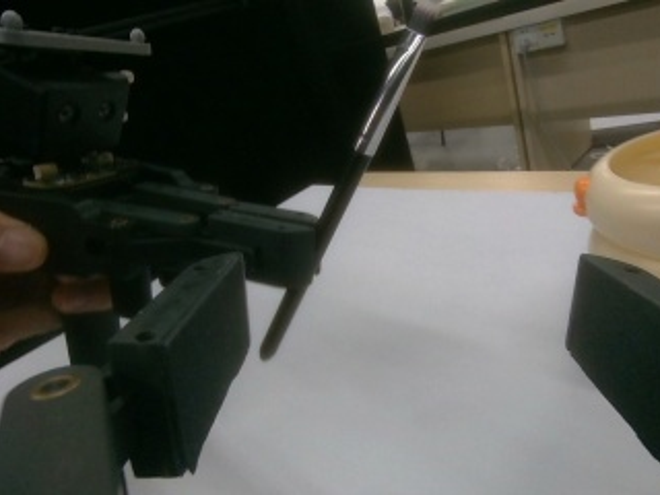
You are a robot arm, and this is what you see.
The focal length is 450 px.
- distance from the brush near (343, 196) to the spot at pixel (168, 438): 10.6 centimeters
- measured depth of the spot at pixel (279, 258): 16.5 centimeters
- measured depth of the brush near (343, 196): 16.0 centimeters
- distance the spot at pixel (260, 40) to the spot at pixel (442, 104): 81.2 centimeters
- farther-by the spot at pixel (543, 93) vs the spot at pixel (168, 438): 149.0 centimeters
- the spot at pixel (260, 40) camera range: 145.1 centimeters
